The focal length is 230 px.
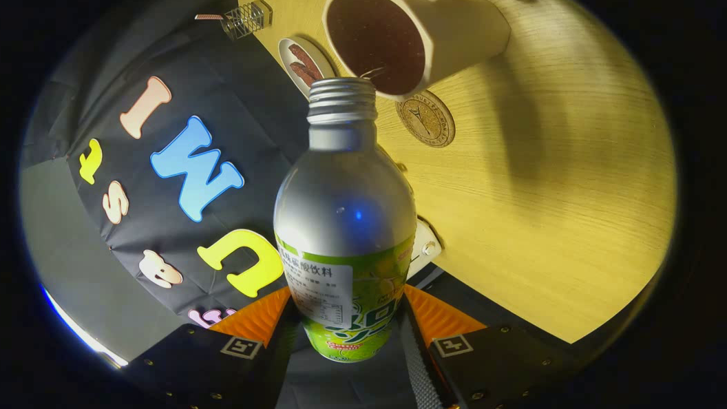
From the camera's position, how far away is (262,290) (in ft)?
2.595

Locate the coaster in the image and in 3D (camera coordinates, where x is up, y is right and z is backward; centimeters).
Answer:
[426,119], at (12.2, 8.1, -25.8)

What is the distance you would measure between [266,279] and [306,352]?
499mm

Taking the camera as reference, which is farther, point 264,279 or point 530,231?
point 264,279

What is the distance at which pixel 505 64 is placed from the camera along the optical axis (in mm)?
116

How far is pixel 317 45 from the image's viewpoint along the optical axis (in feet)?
0.977

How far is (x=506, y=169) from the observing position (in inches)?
8.17

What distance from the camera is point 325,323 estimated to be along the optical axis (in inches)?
3.98

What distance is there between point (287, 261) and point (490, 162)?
23.4 cm

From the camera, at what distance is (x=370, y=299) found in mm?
93

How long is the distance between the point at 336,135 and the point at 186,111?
0.834 meters

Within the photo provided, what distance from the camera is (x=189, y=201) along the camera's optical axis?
0.637m

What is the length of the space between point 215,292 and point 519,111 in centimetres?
111.5

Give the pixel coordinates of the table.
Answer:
(555, 182)

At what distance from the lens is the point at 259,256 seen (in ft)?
2.449

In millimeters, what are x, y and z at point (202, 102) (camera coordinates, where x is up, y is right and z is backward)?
(400, -550, -552)

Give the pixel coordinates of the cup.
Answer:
(411,34)

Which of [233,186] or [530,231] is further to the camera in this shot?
[233,186]

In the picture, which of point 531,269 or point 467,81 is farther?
point 531,269

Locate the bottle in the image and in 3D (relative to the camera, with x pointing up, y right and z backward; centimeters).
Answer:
(345, 217), at (-0.5, -0.6, -7.6)

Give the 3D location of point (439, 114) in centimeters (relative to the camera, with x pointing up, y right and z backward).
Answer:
(11.8, 9.0, -23.3)
